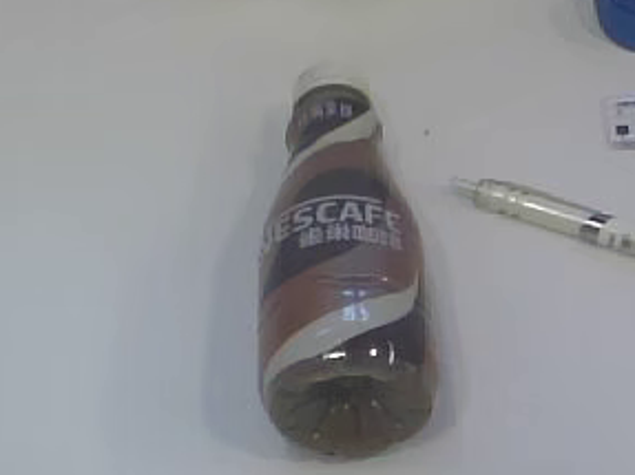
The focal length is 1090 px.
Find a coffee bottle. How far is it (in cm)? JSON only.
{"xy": [346, 332], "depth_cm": 33.0}
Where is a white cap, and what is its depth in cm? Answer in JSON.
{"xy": [326, 71], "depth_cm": 43.5}
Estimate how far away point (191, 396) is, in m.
0.391
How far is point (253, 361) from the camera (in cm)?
39.8
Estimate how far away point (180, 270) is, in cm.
42.5
